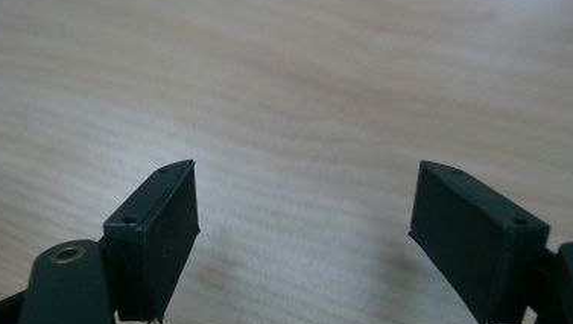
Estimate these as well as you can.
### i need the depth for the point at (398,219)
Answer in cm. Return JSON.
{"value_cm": 13.0}

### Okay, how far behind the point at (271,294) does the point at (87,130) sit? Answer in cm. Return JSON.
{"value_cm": 3.4}

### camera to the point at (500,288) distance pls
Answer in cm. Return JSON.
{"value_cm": 6.7}

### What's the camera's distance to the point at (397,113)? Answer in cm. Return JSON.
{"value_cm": 15.4}

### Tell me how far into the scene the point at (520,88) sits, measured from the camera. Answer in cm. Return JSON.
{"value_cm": 16.2}

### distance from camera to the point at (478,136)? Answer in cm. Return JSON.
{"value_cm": 14.9}

